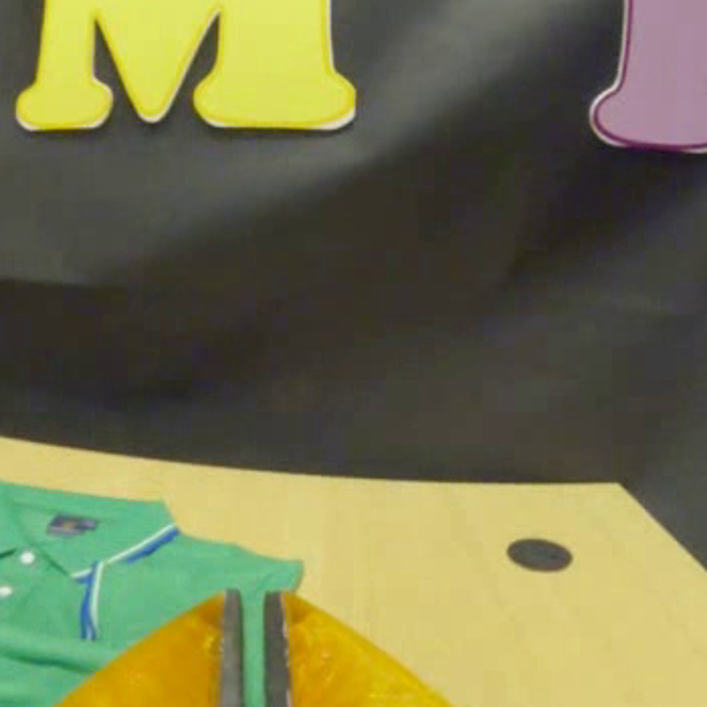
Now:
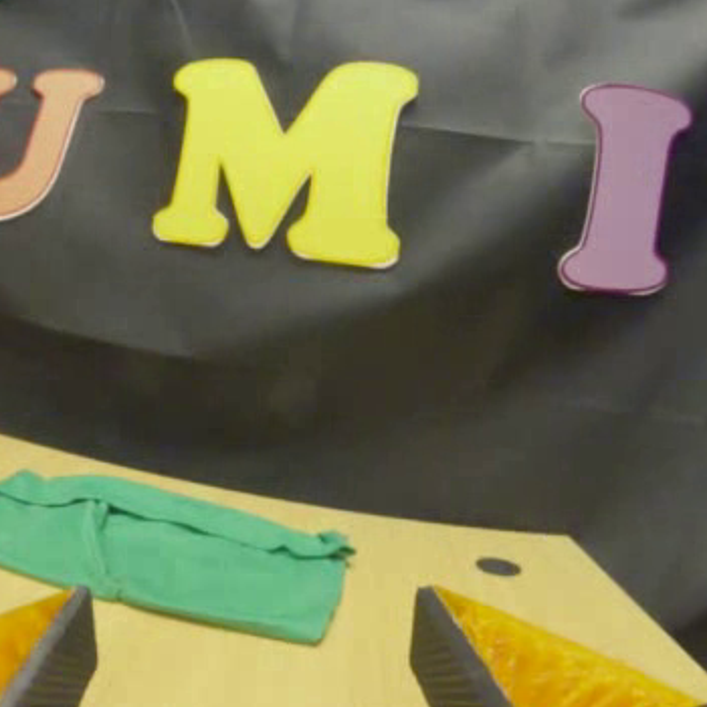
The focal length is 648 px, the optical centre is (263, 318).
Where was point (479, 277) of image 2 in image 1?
[477, 133]
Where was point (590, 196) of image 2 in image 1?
[624, 17]
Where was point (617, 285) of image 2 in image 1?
[667, 140]
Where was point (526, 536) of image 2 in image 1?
[562, 489]
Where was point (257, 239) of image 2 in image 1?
[153, 109]
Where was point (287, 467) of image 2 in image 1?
[238, 421]
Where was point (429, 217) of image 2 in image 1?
[394, 55]
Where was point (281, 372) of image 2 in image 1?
[211, 293]
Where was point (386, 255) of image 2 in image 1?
[338, 111]
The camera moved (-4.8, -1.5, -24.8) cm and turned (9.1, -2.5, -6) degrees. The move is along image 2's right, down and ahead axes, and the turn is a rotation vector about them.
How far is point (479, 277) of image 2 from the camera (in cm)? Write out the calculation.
Same point in image 1: (477, 133)
Lens distortion: too large to triangulate
Depth by eye ≈ 77.4 cm
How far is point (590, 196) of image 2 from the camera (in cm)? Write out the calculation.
Same point in image 1: (624, 17)
Lens distortion: too large to triangulate
Depth by eye ≈ 71.7 cm
